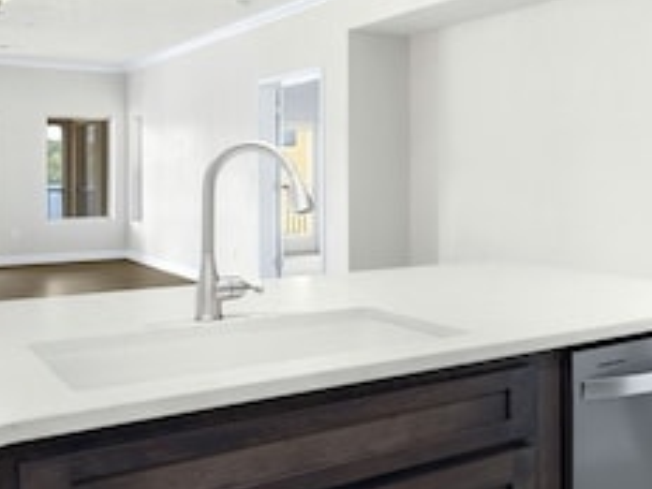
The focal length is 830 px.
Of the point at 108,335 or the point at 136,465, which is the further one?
the point at 108,335

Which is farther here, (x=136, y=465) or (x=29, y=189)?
(x=29, y=189)

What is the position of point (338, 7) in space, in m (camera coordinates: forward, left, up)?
(6.28, -0.12, 1.84)

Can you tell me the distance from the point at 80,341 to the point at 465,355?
77cm

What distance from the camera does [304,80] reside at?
689 centimetres

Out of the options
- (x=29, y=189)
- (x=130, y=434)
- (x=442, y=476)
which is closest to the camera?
(x=130, y=434)

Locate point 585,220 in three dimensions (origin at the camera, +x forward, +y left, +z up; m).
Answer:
(4.84, -1.59, 0.15)

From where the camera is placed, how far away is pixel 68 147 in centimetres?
1129

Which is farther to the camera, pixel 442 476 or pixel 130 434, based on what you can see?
pixel 442 476

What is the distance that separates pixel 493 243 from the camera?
223 inches

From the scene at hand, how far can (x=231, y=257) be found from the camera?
842 cm

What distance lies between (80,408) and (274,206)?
255 inches

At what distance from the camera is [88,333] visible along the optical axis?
5.89 ft

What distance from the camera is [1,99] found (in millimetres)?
10687

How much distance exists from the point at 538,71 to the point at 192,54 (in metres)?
4.95

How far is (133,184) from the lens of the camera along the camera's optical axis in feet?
37.4

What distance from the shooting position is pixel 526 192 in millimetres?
5315

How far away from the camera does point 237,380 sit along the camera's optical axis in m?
1.39

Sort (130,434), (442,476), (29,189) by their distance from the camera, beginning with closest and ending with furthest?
(130,434), (442,476), (29,189)

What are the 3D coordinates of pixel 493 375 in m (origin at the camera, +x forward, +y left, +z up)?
(1.63, -0.34, -0.25)

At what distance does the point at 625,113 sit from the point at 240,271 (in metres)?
4.53

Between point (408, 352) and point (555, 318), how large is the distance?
1.48 ft

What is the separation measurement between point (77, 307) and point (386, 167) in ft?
15.0
